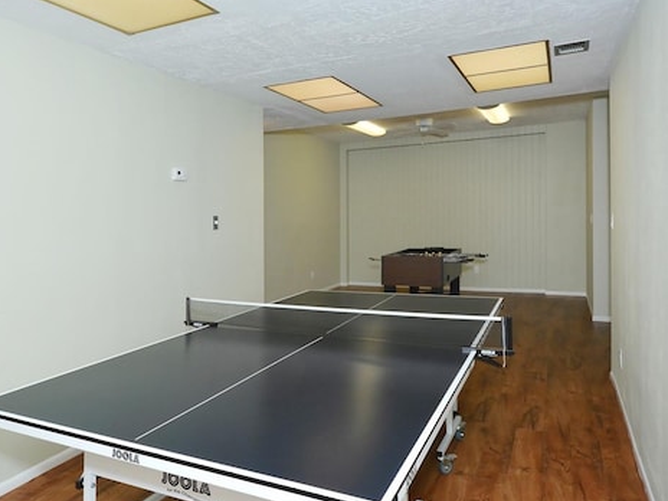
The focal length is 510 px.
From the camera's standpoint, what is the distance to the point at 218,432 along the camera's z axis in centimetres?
149

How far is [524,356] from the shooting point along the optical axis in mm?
5009

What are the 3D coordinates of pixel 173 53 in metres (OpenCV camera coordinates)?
(-1.02, -1.25, 3.16)

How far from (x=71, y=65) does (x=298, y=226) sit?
5.35 meters

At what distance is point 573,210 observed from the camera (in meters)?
8.31

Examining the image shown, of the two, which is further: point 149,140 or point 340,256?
point 340,256

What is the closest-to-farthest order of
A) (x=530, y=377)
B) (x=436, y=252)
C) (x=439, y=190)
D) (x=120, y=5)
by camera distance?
(x=120, y=5), (x=530, y=377), (x=436, y=252), (x=439, y=190)

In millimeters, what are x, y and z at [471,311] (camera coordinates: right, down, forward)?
(898, 400, 3439)

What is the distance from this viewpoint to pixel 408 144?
30.5 ft

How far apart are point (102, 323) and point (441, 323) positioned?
206 centimetres

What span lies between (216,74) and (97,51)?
840mm

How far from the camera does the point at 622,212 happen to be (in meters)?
3.22

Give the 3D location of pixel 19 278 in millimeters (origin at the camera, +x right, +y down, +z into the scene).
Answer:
(-1671, 149, 2635)

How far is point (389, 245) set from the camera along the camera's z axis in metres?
9.59

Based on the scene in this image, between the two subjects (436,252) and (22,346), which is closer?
(22,346)

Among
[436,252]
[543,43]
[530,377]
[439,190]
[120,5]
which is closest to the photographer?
[120,5]

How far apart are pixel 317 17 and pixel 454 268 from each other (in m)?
4.86

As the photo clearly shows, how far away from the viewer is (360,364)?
2.16 meters

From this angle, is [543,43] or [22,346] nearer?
[22,346]

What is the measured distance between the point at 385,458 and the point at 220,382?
32.2 inches

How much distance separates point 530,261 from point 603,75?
5120 millimetres

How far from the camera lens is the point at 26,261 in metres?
2.67

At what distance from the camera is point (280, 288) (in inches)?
297
